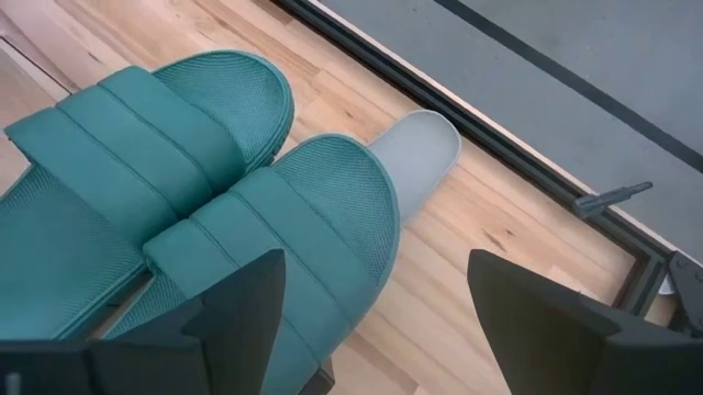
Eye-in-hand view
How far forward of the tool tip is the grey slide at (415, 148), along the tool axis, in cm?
About 28.2 cm.
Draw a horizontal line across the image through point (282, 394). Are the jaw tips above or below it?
Above.
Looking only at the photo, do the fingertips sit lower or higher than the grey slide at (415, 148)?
Lower.
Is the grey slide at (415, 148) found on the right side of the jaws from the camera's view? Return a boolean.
true
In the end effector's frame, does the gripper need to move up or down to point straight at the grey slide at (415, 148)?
Down.
